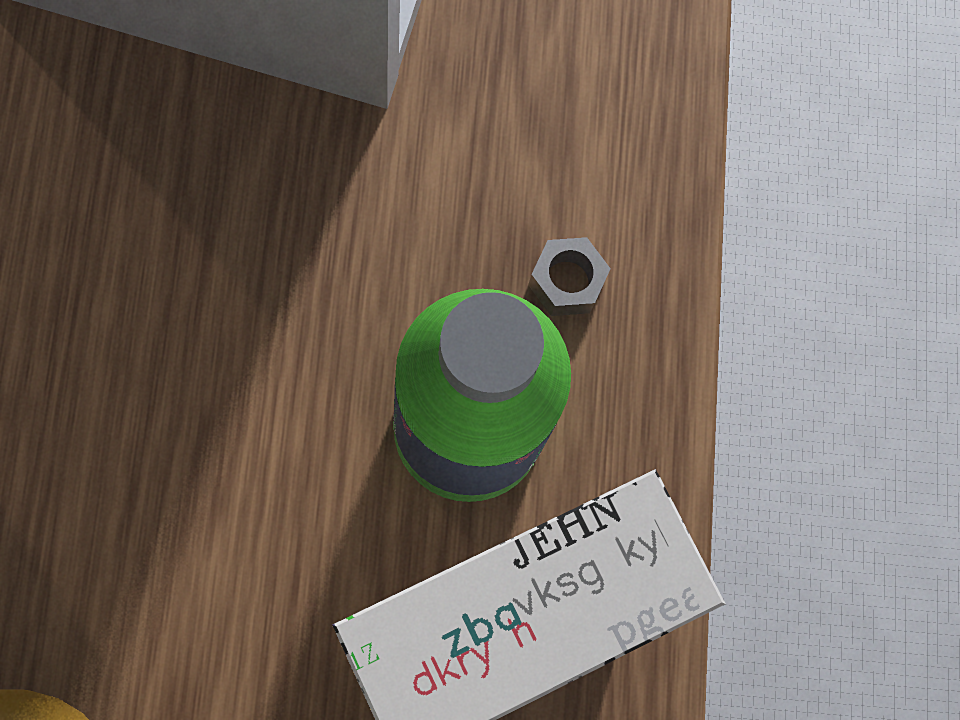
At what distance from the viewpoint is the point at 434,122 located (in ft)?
1.84

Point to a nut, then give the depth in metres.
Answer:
(575,255), 0.542 metres

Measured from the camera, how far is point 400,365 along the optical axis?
1.470 feet

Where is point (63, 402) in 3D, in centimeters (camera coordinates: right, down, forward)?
(-15.1, 1.5, 52.4)

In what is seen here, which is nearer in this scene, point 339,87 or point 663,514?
point 663,514

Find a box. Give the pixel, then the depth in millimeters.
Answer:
(532,611), 351 millimeters

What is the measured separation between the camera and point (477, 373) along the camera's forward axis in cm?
41.4

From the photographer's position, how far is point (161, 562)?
1.680 ft

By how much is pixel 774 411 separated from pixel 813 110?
1.076ft

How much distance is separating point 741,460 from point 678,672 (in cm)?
91.5

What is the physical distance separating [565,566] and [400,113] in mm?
259

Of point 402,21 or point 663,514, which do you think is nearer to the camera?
point 663,514

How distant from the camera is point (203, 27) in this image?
0.54m

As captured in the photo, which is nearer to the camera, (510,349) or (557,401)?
(510,349)

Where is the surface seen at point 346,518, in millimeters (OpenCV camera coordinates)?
(-48, 57, 520)

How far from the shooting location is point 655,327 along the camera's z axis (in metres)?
0.55

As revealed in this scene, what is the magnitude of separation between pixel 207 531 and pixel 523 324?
0.16 metres

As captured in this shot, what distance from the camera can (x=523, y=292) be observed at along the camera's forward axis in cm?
54.6

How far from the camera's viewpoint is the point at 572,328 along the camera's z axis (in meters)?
0.54
